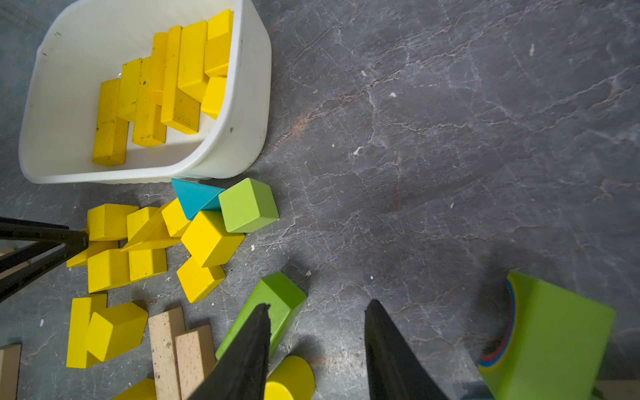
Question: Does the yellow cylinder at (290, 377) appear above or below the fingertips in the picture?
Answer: In the picture, the yellow cylinder at (290, 377) is below the fingertips.

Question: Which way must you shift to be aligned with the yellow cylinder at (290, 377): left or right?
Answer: Left!

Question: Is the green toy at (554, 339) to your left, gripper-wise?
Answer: no

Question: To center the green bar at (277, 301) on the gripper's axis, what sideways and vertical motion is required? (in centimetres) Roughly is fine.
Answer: Move 3 cm to the left and 4 cm down.

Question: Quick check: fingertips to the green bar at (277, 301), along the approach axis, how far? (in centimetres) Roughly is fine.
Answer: I'd say 4 cm.

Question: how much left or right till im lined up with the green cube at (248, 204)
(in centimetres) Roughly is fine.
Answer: Looks like 5 cm to the left.

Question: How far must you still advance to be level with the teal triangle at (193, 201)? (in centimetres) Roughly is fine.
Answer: Roughly 9 cm.

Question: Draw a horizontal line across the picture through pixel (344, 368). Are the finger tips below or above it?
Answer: In the picture, the finger tips are above pixel (344, 368).

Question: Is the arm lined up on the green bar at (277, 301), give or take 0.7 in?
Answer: no

